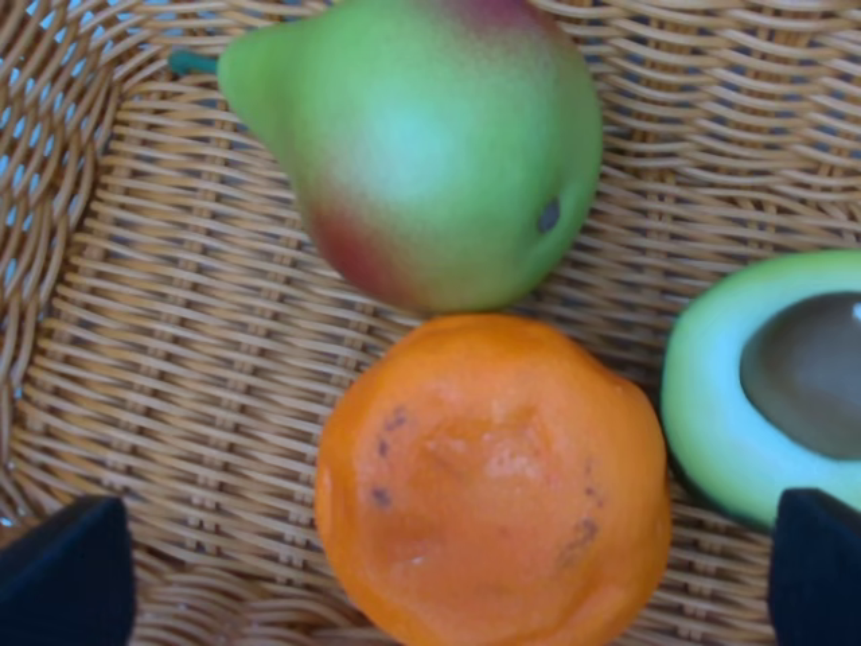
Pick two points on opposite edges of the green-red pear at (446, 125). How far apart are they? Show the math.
True size ≈ 6.3 cm
Edges: (301, 215), (574, 47)
Size in pixels = sqrt((574 - 301)^2 + (215 - 47)^2) = 321 px
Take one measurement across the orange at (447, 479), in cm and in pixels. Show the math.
True size ≈ 6.8 cm
Edges: (316, 479), (666, 479)
Size in pixels = 666 - 316 = 350 px
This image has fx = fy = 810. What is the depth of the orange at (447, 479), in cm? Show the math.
Depth = focal length * true size / size in pixels = 810 * 6.8 / 350 = 15.7 cm
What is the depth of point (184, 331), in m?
0.21
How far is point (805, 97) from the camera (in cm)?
18.7
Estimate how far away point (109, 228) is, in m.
0.22
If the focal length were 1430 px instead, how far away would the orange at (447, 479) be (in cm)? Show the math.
Depth = focal length * true size / size in pixels = 1430 * 6.8 / 350 = 27.8 cm
